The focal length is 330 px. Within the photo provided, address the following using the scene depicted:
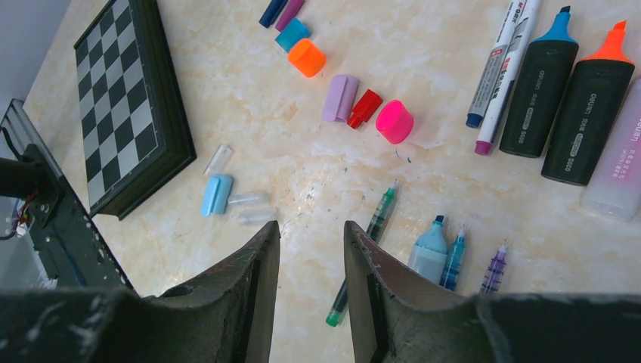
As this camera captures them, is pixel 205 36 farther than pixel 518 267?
Yes

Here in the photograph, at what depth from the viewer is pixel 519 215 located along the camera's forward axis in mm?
210

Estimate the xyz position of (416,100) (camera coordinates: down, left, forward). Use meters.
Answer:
(-0.066, -0.076, 0.259)

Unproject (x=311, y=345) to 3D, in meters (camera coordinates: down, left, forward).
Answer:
(0.132, 0.008, 0.265)

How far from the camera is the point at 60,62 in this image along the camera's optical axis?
25.14 inches

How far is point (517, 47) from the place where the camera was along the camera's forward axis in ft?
0.72

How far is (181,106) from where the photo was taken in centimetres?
40.8

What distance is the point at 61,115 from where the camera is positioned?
0.59m

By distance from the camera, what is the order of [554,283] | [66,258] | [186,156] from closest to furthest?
[554,283] → [186,156] → [66,258]

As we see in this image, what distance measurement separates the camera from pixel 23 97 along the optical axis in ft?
2.41

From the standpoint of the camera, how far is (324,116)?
0.28 m

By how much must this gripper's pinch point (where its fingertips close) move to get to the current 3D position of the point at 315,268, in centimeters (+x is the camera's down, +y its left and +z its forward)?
(5.1, 0.0, 12.7)

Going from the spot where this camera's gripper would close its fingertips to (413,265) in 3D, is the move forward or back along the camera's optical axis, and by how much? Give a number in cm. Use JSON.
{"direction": "forward", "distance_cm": 7.6}

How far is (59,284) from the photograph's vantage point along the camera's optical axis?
1.534 feet

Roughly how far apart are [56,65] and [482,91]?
787mm

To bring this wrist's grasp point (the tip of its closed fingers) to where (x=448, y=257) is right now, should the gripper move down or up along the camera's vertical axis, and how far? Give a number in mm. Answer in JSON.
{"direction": "down", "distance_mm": 30}

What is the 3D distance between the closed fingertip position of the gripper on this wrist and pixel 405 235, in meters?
0.12

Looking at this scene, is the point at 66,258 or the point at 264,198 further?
the point at 66,258

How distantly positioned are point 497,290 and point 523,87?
133 millimetres

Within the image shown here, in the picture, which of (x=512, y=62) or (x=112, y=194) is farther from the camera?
(x=112, y=194)

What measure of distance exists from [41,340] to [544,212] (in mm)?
241

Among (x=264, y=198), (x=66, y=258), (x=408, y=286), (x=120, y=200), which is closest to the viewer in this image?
(x=408, y=286)

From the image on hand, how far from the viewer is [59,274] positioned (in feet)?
1.55

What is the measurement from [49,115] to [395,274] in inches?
30.43

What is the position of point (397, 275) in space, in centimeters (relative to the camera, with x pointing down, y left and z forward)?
(2.4, -2.0, 8.7)

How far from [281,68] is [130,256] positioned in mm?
299

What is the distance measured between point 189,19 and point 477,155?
0.41 metres
